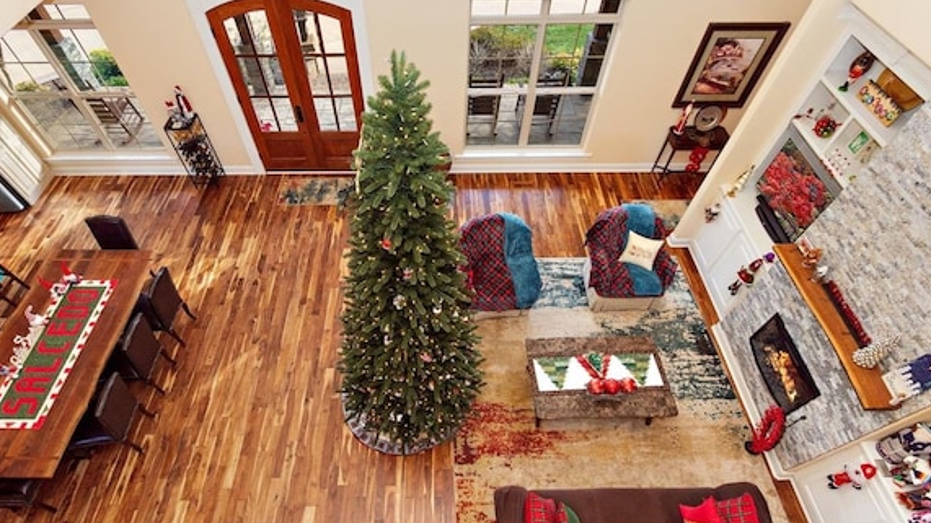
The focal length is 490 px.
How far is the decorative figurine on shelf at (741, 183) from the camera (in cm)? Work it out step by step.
Opposite edges: (752, 165), (728, 197)
True size ~ 37.0 cm
Size in pixels = sqrt((752 - 728)**2 + (197 - 165)**2) = 40 px
Depth = focal length * true size / size in pixels = 490 * 37.0 / 40 = 453.2 cm
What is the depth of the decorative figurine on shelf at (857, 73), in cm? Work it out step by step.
Opposite edges: (872, 54), (838, 89)
True size ~ 35.6 cm
Size in pixels = sqrt((872 - 838)**2 + (89 - 54)**2) = 49 px
Depth = focal length * true size / size in pixels = 490 * 35.6 / 49 = 356.0 cm
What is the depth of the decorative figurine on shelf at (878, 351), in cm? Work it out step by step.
Opposite edges: (852, 362), (900, 338)
True size ~ 33.0 cm
Size in pixels = sqrt((900 - 852)**2 + (362 - 338)**2) = 54 px
Depth = focal length * true size / size in pixels = 490 * 33.0 / 54 = 299.4 cm
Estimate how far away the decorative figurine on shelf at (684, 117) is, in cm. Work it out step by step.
Opposite edges: (691, 103), (675, 133)
True size ~ 38.2 cm
Size in pixels = sqrt((691 - 675)**2 + (133 - 103)**2) = 34 px
Depth = focal length * true size / size in pixels = 490 * 38.2 / 34 = 550.5 cm
